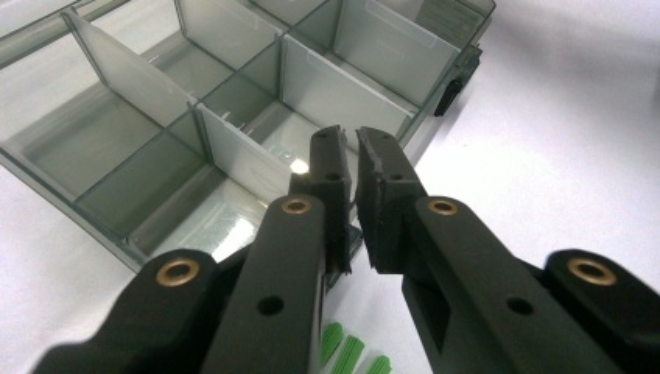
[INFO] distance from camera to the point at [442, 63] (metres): 0.159
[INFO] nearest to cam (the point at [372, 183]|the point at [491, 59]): point at [372, 183]
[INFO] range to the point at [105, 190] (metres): 0.103
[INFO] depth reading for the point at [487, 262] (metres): 0.059
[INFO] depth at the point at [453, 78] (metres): 0.161
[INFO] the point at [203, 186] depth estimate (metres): 0.146
